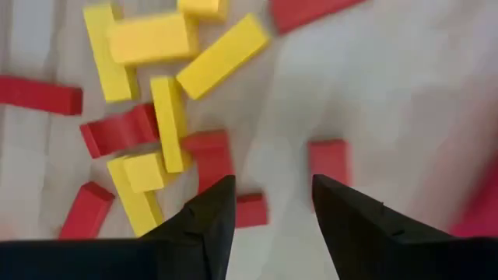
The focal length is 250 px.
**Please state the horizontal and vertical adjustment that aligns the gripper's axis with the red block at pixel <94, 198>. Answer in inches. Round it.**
6 in left, 3 in down

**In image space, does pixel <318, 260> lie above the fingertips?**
no

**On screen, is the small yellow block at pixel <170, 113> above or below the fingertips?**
above

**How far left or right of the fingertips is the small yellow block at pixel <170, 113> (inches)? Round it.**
3 in left

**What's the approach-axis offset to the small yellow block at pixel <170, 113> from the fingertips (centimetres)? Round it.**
10 cm

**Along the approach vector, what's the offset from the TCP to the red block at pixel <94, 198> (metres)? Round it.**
0.10 m

